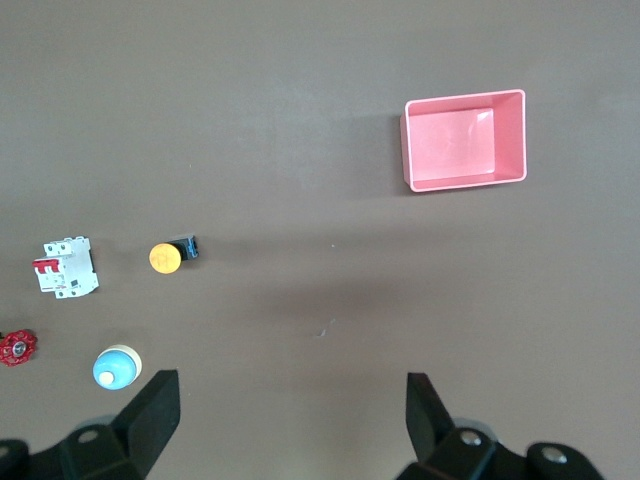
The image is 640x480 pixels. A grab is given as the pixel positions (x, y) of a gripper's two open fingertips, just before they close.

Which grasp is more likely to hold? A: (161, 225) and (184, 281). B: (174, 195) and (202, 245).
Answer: A

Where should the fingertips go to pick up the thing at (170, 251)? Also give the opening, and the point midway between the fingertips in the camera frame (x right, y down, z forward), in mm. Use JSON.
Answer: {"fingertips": [[161, 234], [185, 272]], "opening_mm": 59, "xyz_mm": [-199, 16, 516]}

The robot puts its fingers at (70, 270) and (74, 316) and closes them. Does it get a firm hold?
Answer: No

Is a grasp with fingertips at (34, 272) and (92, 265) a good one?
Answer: Yes

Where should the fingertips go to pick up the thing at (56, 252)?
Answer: [[48, 295], [96, 292]]

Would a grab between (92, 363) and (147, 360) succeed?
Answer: Yes

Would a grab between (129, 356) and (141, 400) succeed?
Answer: No

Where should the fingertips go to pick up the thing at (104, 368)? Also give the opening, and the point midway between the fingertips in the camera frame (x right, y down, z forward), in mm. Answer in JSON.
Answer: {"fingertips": [[99, 346], [140, 382]], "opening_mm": 82, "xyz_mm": [-308, 187, 585]}

